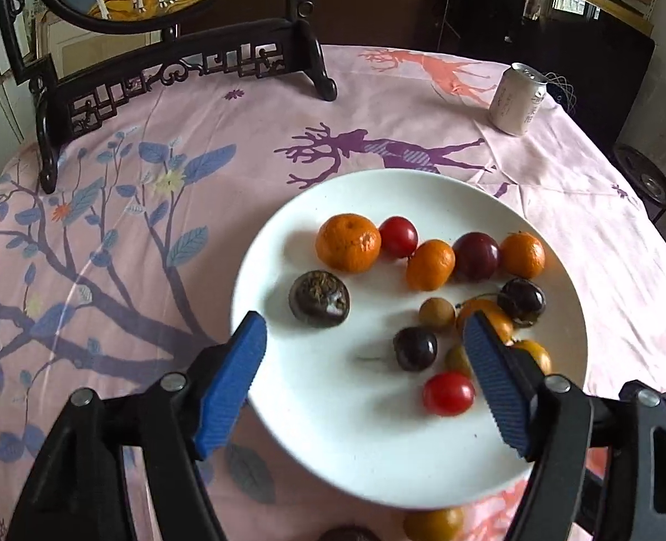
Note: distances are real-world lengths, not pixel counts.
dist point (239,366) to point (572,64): 1.423 m
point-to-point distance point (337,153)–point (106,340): 0.277 m
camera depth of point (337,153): 0.333 m
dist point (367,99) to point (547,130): 0.280 m
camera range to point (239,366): 0.099 m
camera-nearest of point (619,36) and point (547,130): Point (547,130)
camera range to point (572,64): 0.862 m
